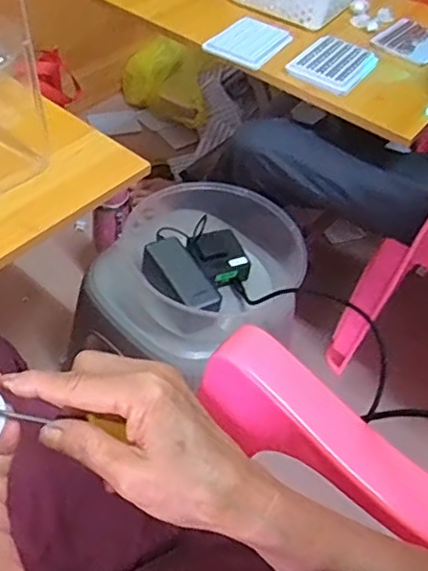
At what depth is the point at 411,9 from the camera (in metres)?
1.181

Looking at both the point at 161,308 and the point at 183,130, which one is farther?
the point at 183,130

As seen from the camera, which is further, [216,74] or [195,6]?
[216,74]

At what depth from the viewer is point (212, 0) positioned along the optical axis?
3.470 feet

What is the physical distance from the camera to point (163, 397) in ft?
0.997

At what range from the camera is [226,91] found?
156.2cm

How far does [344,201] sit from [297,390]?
450 mm

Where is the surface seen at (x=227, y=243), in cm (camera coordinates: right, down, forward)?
(1.9, -6.2, 85.6)

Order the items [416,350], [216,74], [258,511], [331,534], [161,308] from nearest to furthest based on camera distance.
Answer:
[258,511]
[331,534]
[161,308]
[416,350]
[216,74]

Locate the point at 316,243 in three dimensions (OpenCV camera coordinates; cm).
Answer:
(23.4, -10.1, 138.8)

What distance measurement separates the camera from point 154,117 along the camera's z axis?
1.612 metres

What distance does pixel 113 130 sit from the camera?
5.327ft

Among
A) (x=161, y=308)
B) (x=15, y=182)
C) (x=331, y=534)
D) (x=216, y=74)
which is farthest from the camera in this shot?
(x=216, y=74)

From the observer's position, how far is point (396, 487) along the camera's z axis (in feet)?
1.618

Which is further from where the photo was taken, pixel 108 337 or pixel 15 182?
pixel 108 337

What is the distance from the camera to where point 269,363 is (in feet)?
1.770

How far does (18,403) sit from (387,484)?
31.1 centimetres

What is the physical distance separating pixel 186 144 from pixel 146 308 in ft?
2.865

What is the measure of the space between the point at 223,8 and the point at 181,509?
0.985 m

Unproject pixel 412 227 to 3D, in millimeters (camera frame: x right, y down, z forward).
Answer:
(290, -87, 894)

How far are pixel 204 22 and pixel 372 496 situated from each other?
0.932m

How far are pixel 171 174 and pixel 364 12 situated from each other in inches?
22.01

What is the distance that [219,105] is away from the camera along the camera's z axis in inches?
61.70
